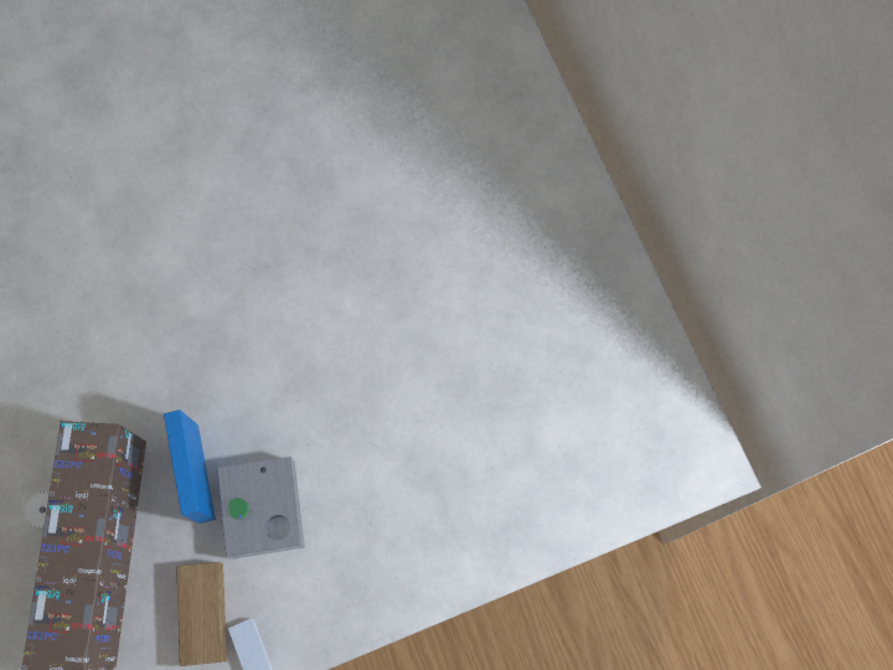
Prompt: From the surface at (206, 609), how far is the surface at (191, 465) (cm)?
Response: 14.3 cm

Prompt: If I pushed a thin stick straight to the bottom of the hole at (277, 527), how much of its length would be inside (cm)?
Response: 1.7 cm

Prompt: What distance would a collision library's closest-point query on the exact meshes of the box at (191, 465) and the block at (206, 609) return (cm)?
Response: 4.2 cm

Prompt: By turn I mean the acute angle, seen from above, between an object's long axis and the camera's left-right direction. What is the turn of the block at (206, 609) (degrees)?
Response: 84°

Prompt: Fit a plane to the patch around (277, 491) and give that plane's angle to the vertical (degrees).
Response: 90°

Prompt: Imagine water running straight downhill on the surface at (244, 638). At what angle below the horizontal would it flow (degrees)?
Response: 0°

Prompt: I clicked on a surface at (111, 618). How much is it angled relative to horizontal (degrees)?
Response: 90°

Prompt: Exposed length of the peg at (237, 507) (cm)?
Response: 1.0 cm

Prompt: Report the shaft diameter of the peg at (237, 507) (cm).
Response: 2.0 cm

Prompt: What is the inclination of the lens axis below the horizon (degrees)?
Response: 74°

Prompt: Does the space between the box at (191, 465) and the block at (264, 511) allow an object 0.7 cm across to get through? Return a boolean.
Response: True

